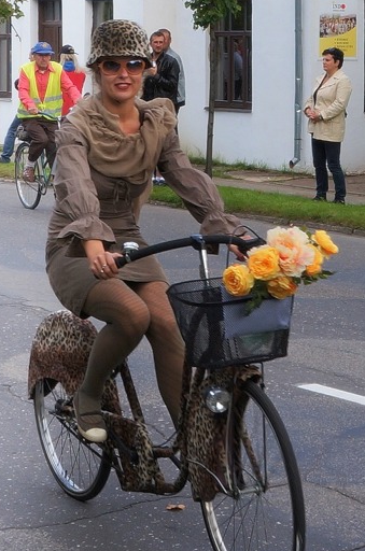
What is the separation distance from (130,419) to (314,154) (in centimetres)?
1213

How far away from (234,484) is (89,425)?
0.85m

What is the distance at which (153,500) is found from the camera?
5.97m

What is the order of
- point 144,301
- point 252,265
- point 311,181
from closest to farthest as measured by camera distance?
point 252,265 → point 144,301 → point 311,181

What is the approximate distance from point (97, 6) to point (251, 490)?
2287 cm

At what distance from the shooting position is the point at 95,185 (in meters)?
5.42

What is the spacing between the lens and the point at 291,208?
16.3 m

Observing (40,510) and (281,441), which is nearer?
(281,441)

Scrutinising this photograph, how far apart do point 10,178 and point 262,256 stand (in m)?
16.8

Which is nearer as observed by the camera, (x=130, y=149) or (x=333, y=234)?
(x=130, y=149)

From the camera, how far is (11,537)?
5512 mm

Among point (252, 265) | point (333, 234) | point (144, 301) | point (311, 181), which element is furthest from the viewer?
point (311, 181)

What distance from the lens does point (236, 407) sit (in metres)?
4.76

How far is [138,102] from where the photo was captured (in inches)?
219

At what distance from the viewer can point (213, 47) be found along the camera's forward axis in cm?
1962

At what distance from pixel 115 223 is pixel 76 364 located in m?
0.59

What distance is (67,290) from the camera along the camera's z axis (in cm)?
539

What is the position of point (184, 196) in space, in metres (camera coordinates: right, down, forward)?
(0.01, -0.30, 5.39)

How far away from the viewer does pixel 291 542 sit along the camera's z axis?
4552 millimetres

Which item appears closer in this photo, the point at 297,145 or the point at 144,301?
the point at 144,301

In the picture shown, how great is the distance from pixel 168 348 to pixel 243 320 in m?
0.78

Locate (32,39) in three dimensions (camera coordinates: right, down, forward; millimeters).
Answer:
(-2990, -4721, 28525)

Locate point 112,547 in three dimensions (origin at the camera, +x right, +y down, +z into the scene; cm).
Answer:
(-26, 102, 539)
